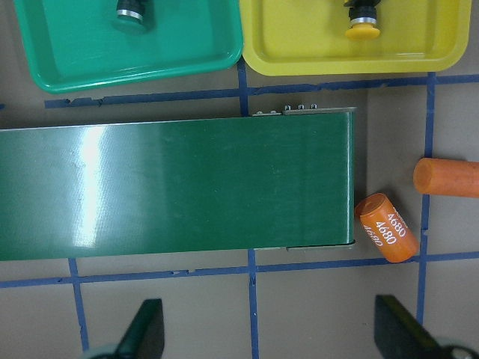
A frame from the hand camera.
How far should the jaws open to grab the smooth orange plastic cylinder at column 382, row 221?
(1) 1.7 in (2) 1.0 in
(1) 1.7 in
